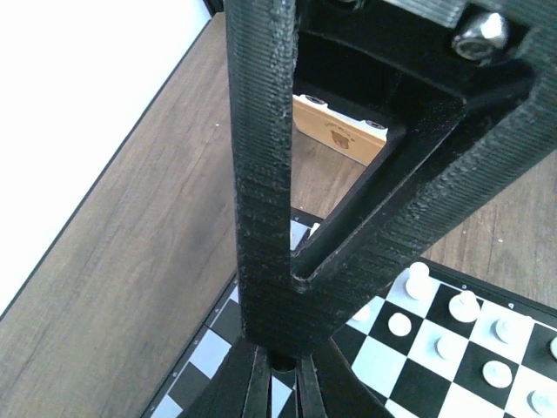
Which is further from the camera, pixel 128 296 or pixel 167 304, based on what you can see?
pixel 128 296

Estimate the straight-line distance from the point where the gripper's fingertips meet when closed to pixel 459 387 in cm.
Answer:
19.7

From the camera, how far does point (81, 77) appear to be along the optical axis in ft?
1.697

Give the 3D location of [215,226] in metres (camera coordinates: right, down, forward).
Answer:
(-0.077, 0.017, 0.397)

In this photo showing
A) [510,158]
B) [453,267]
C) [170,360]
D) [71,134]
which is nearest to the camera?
[510,158]

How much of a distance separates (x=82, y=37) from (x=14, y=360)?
1.486 feet

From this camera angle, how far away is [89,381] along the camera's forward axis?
0.345 meters

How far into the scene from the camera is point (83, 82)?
52.1 cm

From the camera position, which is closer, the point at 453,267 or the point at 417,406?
the point at 417,406

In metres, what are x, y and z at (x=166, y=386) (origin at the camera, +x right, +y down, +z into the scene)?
(-0.102, 0.153, 0.297)

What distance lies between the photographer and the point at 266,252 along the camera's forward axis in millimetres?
62

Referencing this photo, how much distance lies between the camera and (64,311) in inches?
16.04

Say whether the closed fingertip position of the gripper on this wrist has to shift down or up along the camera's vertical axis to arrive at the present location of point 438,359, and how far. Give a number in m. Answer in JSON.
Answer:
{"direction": "down", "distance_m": 0.070}

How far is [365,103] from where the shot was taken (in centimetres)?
8.6

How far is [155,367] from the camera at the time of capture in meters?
0.328

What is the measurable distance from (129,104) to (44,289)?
332mm

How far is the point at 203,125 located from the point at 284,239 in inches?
18.92

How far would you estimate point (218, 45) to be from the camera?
62.3 centimetres

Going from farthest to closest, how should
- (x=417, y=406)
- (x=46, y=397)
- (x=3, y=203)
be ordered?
(x=3, y=203), (x=46, y=397), (x=417, y=406)

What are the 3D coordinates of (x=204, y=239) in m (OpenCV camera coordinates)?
(-0.089, 0.032, 0.392)

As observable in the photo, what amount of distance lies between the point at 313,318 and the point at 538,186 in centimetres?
32.1

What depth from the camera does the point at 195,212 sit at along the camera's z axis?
1.377 feet

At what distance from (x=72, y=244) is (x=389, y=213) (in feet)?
1.683

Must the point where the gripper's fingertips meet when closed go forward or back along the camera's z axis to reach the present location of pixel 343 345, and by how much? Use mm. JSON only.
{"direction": "forward", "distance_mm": 171}

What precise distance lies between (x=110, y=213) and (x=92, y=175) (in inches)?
4.87

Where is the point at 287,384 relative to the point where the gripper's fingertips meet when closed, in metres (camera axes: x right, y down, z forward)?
(0.004, 0.100, 0.170)
